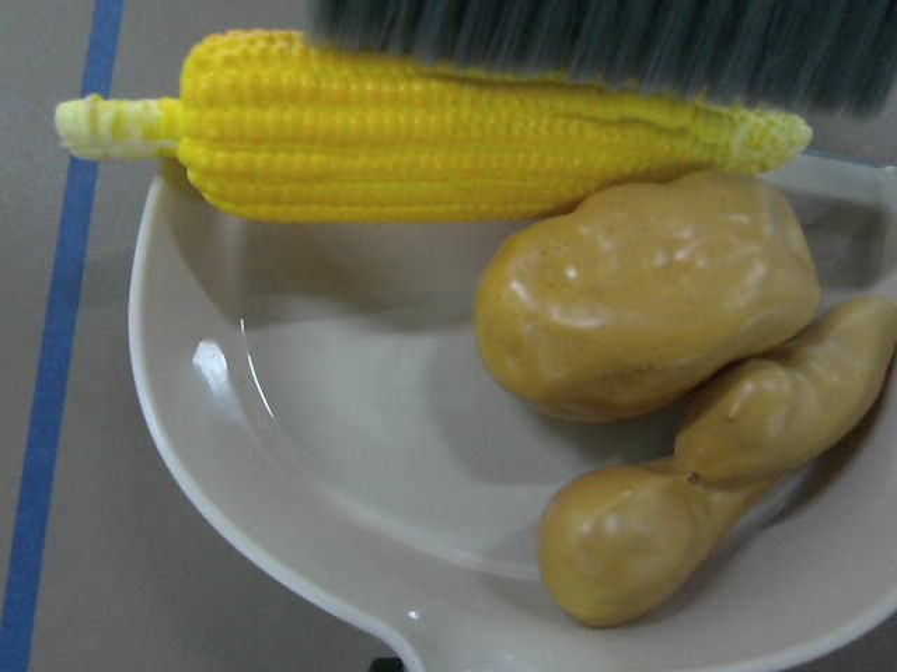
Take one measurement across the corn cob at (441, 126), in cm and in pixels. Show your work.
Actual size ≈ 20.6 cm
Opposite edges: (56, 126), (806, 126)
Size in the image = 806 - 56 = 750 px
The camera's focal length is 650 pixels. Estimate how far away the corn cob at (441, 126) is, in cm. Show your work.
Distance = focal length × actual size / size in the image = 650 × 20.6 / 750 = 17.9 cm
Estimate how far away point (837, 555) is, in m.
0.17
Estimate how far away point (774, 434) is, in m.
0.17
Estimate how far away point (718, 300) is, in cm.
16.2
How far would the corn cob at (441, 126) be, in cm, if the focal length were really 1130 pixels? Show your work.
Distance = focal length × actual size / size in the image = 1130 × 20.6 / 750 = 31.0 cm
